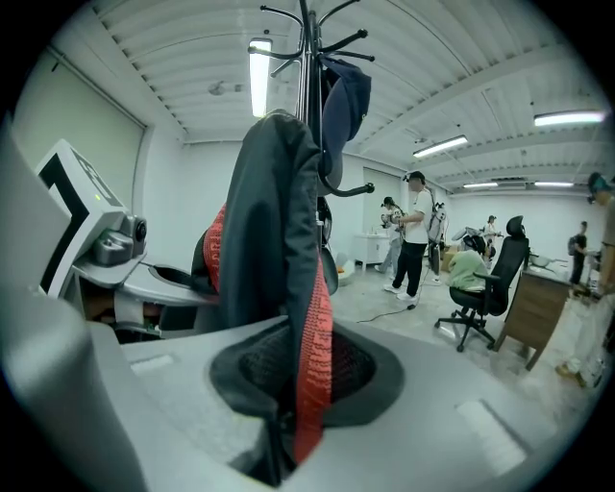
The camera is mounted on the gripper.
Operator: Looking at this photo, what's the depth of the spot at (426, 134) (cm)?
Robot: about 194 cm
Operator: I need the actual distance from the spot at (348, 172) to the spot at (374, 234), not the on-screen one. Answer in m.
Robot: about 1.60 m
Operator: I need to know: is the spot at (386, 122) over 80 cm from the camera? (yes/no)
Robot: yes
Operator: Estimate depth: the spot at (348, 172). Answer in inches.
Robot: about 126 in
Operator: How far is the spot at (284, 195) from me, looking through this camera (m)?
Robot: about 0.10 m
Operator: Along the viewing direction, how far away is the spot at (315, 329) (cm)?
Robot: about 8 cm
